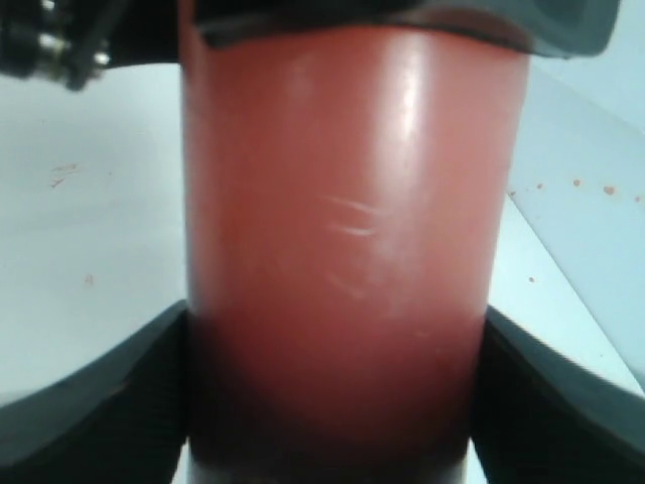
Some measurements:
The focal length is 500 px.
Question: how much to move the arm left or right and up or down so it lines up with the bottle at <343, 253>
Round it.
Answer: 0 centimeters right and 4 centimeters up, roughly.

